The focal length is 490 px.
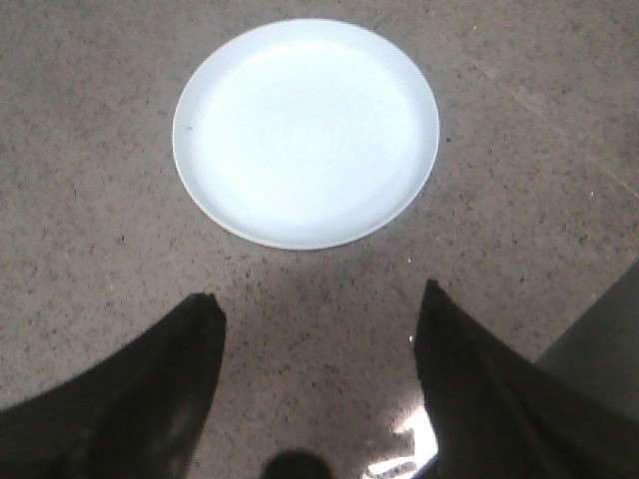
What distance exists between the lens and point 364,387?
293 millimetres

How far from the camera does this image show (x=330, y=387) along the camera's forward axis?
0.964 ft

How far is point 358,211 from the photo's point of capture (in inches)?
12.91

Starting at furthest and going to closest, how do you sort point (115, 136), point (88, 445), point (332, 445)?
point (115, 136)
point (332, 445)
point (88, 445)

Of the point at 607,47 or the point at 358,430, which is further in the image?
the point at 607,47

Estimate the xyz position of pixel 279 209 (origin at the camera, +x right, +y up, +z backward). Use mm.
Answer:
(-28, 6, -332)

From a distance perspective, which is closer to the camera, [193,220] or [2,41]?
[193,220]

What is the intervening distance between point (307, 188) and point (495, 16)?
0.209m

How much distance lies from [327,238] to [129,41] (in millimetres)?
235

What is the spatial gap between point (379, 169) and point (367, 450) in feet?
0.581

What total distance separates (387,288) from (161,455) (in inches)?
9.36

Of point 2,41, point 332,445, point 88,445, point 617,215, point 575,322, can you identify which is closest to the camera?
point 88,445

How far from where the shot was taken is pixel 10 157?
1.182ft

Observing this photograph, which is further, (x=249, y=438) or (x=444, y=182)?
(x=444, y=182)

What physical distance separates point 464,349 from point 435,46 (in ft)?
1.091

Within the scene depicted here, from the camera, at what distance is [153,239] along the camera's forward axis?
332 millimetres

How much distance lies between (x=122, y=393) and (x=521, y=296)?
0.283m

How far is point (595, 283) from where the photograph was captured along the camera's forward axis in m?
0.310

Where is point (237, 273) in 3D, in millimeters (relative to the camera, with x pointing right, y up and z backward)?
(-55, -37, -321)

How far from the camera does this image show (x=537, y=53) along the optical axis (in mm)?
375

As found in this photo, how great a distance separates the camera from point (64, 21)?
0.406 metres

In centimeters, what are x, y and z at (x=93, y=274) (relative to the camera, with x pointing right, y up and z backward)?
(-14.9, -3.8, -32.5)

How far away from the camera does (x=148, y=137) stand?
0.362 meters
